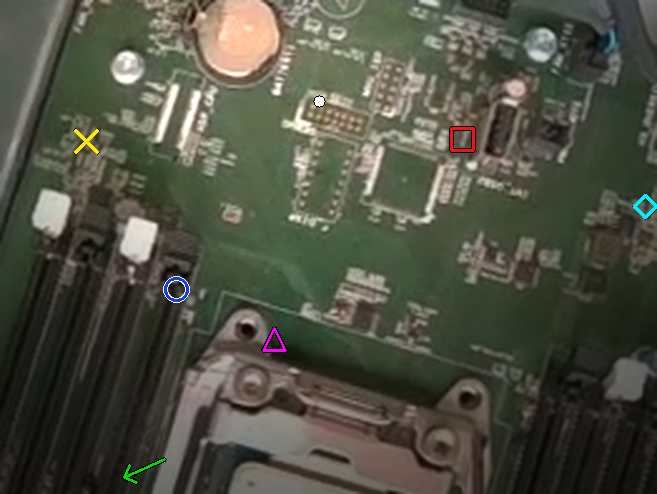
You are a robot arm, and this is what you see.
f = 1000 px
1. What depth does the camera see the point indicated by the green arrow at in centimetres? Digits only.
23.0
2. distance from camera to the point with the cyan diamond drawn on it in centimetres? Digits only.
24.8
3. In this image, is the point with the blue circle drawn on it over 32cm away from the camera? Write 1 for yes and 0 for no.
0
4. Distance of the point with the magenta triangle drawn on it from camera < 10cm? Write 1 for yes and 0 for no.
0
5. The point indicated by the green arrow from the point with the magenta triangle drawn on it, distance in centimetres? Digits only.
4.8
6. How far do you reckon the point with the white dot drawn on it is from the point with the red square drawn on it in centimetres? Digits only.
3.6
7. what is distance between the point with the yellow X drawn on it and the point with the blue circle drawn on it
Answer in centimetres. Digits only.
4.3
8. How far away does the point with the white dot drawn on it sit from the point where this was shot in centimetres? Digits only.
24.3
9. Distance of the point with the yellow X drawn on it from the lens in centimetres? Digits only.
23.8
